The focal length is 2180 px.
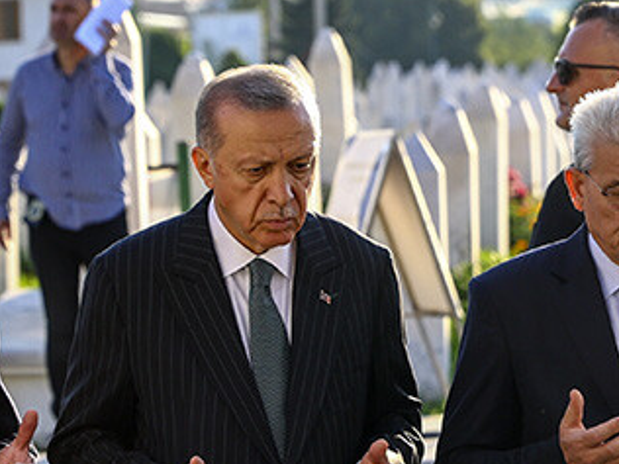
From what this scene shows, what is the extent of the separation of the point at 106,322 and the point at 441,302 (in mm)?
7431

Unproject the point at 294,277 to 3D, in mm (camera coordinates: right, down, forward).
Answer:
(-29, 94, 4548)

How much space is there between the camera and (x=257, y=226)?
176 inches

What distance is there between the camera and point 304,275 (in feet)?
14.9

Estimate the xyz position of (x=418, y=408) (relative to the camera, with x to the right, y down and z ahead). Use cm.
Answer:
(23, 38, 469)

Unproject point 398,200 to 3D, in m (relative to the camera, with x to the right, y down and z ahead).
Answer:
(0.48, -0.17, 11.87)

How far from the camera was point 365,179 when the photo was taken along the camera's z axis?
460 inches

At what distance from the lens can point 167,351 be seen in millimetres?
4459

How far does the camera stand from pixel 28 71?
11.2m

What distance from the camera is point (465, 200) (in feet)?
56.7

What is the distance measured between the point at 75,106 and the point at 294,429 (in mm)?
6773

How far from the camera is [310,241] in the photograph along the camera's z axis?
457 centimetres

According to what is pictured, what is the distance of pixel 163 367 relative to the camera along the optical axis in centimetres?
446

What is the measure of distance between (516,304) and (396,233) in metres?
7.61

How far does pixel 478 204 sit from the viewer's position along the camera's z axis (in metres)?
18.5
